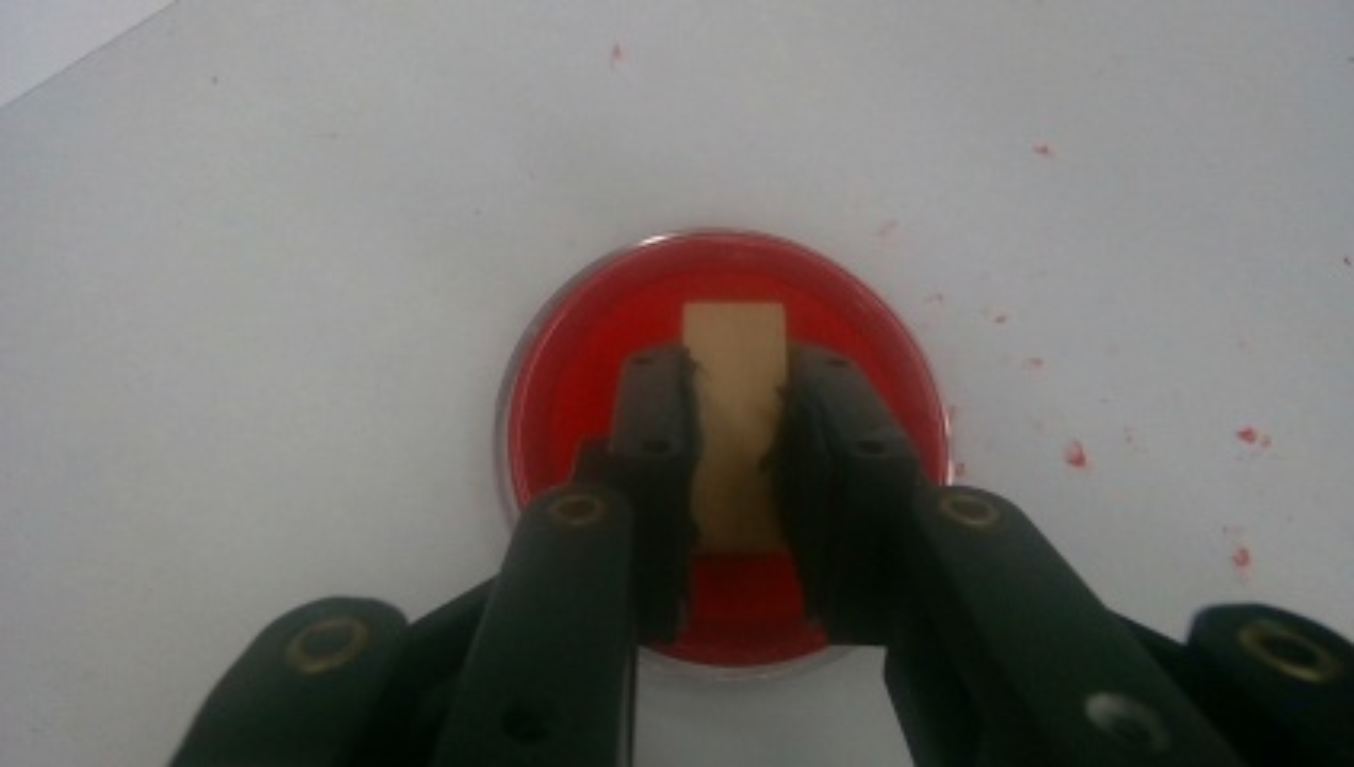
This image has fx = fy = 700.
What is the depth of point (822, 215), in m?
0.151
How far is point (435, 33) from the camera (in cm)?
15.5
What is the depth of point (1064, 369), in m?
0.146
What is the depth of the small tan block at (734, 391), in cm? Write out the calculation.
Actual size ≈ 3.7 cm
Opposite edges: (734, 305), (734, 551)
Apparent size = 551 − 305 = 246 px
Depth = focal length × actual size / apparent size = 700 × 3.7 / 246 = 10.5 cm
